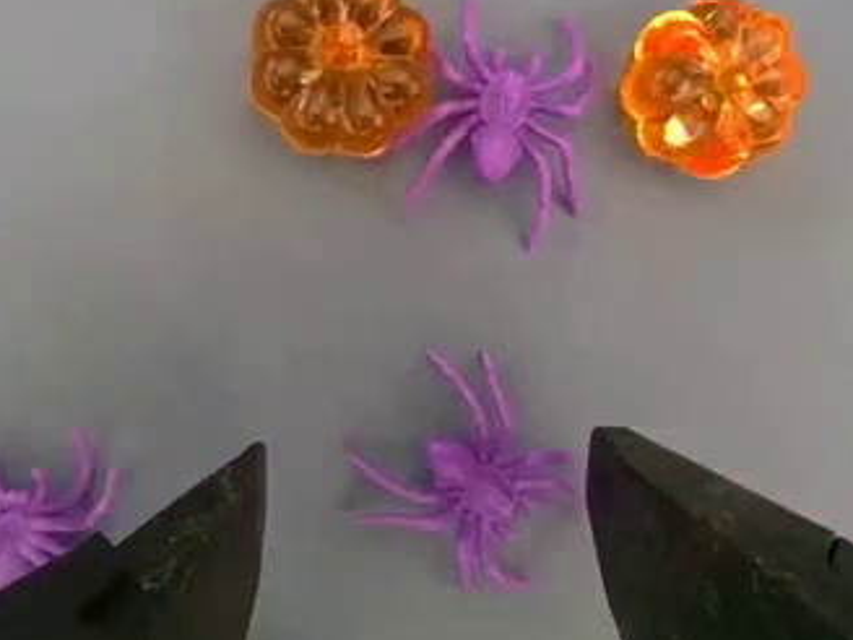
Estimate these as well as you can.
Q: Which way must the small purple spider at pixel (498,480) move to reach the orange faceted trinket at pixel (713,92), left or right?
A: right
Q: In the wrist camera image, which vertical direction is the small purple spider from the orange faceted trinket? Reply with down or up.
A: down
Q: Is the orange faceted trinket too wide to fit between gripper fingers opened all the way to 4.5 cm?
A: no
